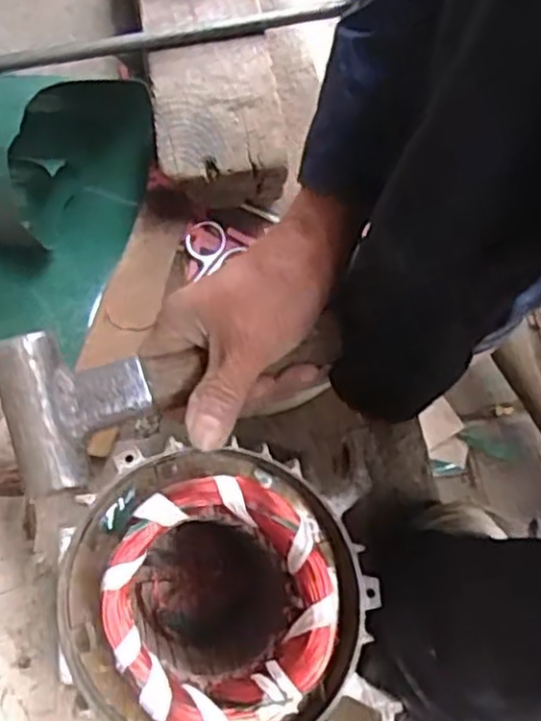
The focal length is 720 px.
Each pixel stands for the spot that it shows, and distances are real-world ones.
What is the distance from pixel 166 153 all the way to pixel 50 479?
10.48 inches

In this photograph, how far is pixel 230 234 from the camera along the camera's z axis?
575 mm

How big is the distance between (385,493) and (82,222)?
1.023 ft

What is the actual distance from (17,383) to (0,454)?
14.5 centimetres

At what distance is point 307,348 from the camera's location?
41.0 centimetres

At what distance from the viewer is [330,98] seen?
38.6 cm

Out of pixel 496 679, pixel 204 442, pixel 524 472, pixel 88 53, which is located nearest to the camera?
pixel 496 679

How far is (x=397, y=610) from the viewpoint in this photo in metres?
0.367

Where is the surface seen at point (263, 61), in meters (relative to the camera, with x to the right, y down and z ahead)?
(-0.007, -0.232, 0.554)

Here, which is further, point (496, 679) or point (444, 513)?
point (444, 513)

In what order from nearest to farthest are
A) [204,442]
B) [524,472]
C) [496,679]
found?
[496,679] → [204,442] → [524,472]

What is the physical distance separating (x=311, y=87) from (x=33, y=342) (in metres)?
0.378

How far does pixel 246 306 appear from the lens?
37.4 cm

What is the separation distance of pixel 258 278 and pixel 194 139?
7.77 inches

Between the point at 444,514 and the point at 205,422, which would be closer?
the point at 205,422

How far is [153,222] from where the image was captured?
1.861 feet

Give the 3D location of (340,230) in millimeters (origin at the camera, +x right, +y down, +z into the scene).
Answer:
(35, -68, 383)

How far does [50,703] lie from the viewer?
18.66 inches

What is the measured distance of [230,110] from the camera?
0.539 metres

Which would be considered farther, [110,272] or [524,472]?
[524,472]

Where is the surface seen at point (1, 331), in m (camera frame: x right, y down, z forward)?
(-0.206, -0.022, 0.524)

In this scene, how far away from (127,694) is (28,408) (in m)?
0.155

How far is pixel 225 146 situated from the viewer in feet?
1.747
